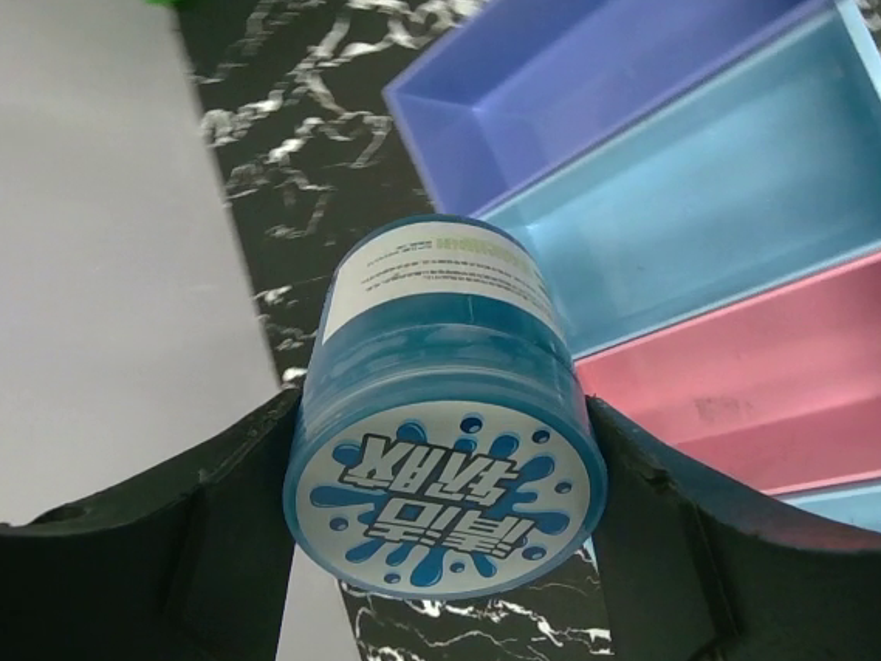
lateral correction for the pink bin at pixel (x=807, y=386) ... Right: 16.1 cm.
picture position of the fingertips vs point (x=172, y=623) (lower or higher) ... Higher.
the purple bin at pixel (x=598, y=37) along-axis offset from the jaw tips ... 20.9 cm.
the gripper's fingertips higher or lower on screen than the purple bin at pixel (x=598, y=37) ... Lower.
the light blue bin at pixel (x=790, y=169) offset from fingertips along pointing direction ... 13.6 cm.
